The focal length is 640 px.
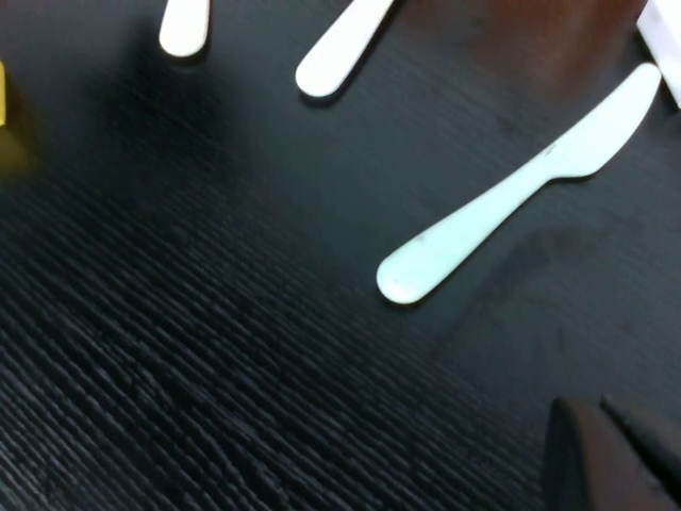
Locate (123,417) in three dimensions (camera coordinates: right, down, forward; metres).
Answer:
(-0.084, 0.058, 0.253)

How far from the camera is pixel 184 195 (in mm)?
291

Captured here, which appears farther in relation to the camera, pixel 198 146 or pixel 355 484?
pixel 198 146

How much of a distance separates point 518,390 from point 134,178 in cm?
19.0

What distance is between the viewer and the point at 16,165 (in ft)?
0.980

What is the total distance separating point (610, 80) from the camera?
31.2cm

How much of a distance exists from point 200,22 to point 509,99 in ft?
0.521

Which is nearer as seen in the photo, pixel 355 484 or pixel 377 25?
pixel 355 484

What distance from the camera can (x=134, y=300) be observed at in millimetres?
272

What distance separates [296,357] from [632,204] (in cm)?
16.2

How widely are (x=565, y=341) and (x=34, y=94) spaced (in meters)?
0.269

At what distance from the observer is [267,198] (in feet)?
0.952

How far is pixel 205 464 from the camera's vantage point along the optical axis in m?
0.246

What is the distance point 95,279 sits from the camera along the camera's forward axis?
0.276 meters

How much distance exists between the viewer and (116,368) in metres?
0.261

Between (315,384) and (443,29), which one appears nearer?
(315,384)

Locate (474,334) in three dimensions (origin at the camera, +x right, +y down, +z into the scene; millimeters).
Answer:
(55, 27, 264)

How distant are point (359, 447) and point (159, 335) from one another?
93 millimetres

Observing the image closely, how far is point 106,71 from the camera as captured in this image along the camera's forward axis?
319 mm

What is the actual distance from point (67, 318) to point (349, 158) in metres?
0.140

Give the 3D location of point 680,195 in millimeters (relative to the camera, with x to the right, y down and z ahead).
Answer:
(151, -33, 288)
